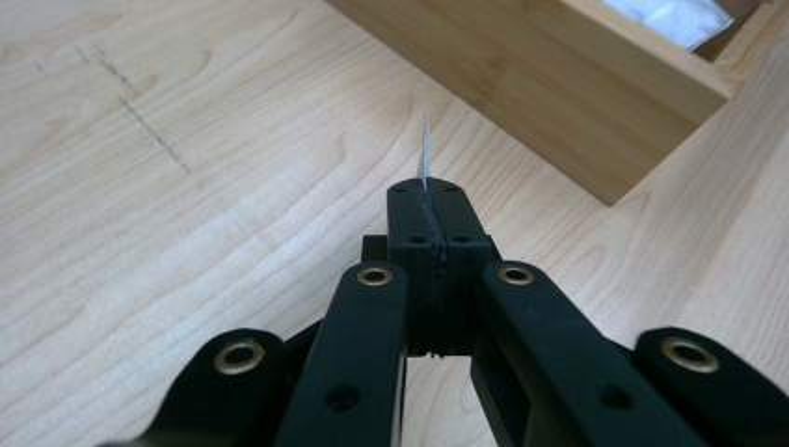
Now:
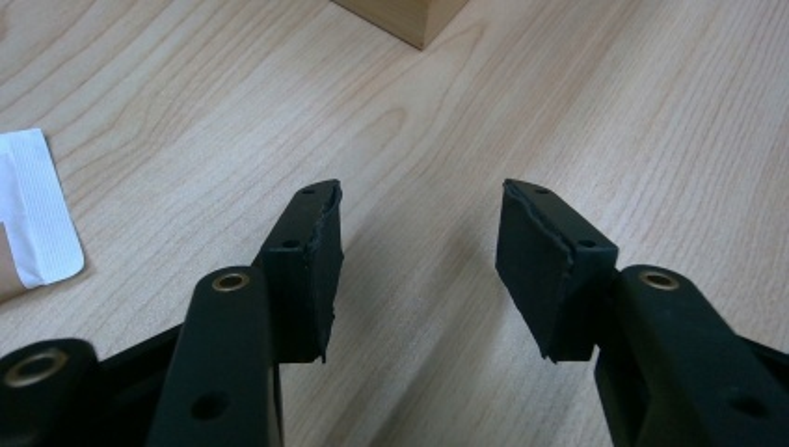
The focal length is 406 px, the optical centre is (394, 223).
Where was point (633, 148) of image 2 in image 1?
[756, 297]
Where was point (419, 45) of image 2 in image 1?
[611, 203]
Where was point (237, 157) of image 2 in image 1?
hidden
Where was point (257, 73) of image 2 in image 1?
[507, 207]
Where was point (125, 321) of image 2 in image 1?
[445, 367]
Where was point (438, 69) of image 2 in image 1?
[622, 222]
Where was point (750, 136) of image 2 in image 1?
out of view
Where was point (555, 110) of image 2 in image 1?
[701, 262]
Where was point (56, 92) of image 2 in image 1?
[381, 201]
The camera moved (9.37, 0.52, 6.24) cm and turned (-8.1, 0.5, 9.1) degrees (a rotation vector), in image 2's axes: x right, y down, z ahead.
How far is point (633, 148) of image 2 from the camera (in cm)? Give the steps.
Match in image 1: (756, 297)
Lens distortion: small
Corrected for the turn = (756, 297) rotated by (8.1, -0.5, -9.1) degrees = (750, 182)
Shift in x = 750 − 633 = 117 px
Pixels from centre = 750 − 394 = 356 px
Depth = (focal length × move right − pixels from centre × move ahead) ÷ shift = (406 × 9.37 − 356 × 6.24) ÷ 117 = (3804.22 − 2221.44) ÷ 117 = 1582.78 ÷ 117 = 13.5 cm
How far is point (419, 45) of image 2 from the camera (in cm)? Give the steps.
Match in image 1: (611, 203)
Lens distortion: small
Corrected for the turn = (611, 203) rotated by (8.1, -0.5, -9.1) degrees = (601, 110)
Shift in x = 601 − 419 = 182 px
Pixels from centre = 601 − 394 = 207 px
Depth = (focal length × move right − pixels from centre × move ahead) ÷ shift = (406 × 9.37 − 207 × 6.24) ÷ 182 = (3804.22 − 1291.68) ÷ 182 = 2512.54 ÷ 182 = 13.8 cm
